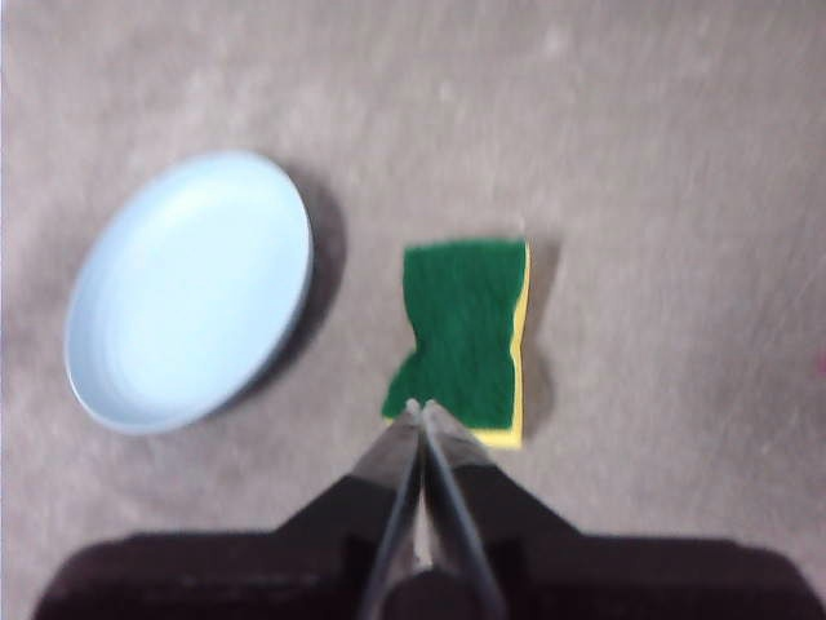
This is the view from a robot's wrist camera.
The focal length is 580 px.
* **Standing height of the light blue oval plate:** 2.6 cm
